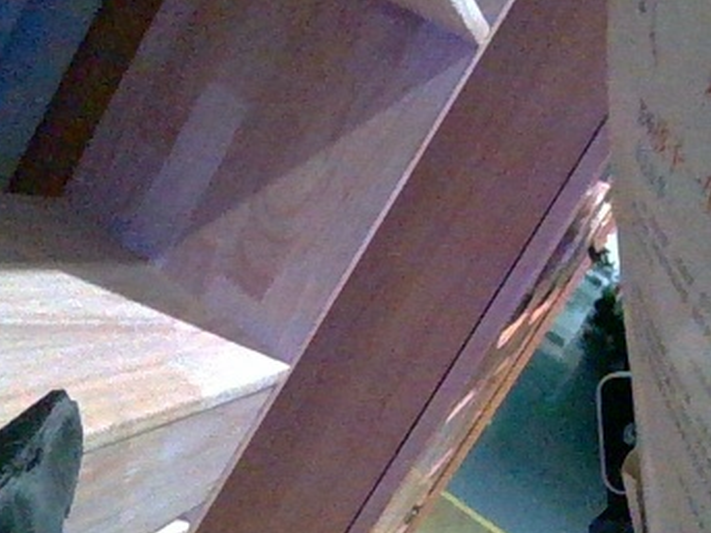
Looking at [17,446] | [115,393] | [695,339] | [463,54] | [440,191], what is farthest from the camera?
[440,191]

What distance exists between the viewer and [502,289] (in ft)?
2.640

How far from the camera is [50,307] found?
57.5cm

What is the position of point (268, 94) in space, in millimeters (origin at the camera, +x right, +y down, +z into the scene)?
(-79, -155, 741)

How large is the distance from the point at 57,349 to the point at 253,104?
1.029ft

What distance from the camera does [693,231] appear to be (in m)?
0.142

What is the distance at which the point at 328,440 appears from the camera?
842mm

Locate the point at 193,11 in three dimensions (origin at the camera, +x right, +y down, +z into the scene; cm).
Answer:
(-15.3, -24.1, 77.3)

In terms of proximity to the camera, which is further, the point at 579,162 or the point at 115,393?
the point at 579,162

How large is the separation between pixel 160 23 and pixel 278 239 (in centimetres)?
24.6

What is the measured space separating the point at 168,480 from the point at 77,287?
0.164 m

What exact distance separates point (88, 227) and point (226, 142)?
157mm

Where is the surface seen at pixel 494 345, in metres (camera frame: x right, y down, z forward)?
(0.141, 0.080, 0.849)

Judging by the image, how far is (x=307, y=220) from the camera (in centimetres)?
72.6

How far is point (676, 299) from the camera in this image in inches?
6.04

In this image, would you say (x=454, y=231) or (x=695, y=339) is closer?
(x=695, y=339)

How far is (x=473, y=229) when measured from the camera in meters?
0.804

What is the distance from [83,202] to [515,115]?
425mm

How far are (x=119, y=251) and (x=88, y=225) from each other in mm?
53

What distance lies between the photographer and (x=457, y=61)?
2.237ft

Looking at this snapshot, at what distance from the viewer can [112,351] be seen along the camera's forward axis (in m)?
0.568

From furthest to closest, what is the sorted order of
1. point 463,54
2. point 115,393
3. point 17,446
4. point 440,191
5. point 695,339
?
1. point 440,191
2. point 463,54
3. point 115,393
4. point 695,339
5. point 17,446

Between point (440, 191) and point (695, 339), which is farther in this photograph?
point (440, 191)
